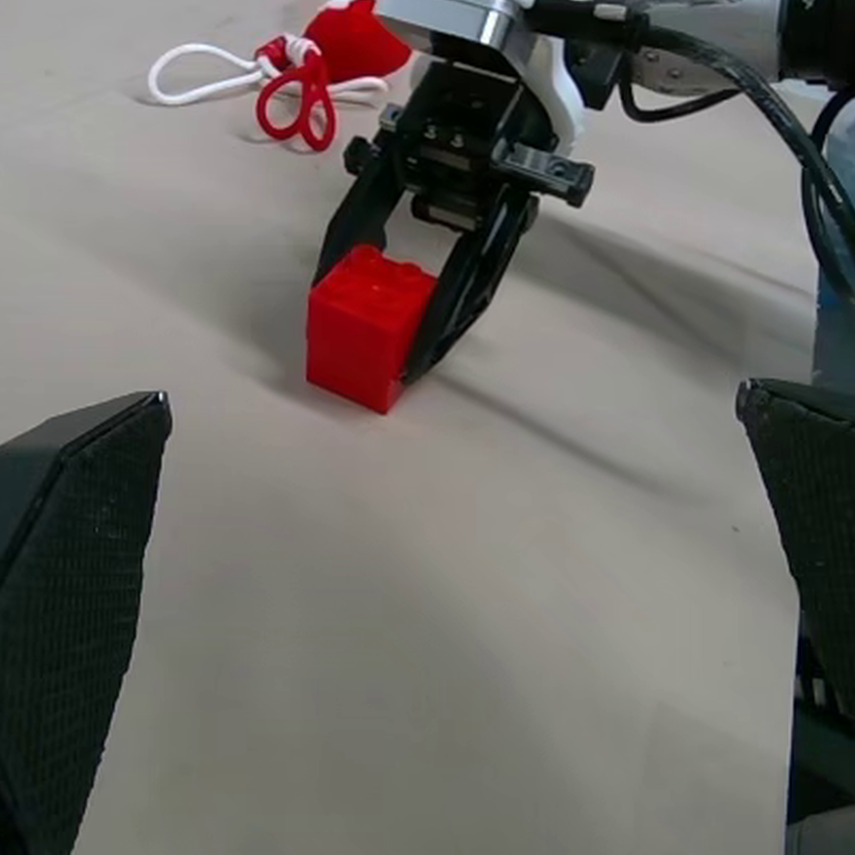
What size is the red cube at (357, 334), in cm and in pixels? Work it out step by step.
Real span ~ 4.6 cm
Edges: (339, 395), (382, 257)
Apparent span = sqrt((382 - 339)**2 + (395 - 257)**2) = 145 px
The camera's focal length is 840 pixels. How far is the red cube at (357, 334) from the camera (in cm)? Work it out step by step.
Distance from the camera = focal length * real span / apparent span = 840 * 4.6 / 145 = 26.6 cm
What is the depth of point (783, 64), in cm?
29.2
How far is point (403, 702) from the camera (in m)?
0.187
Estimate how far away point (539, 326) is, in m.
0.321
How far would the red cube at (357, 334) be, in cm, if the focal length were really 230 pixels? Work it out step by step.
Distance from the camera = focal length * real span / apparent span = 230 * 4.6 / 145 = 7.3 cm
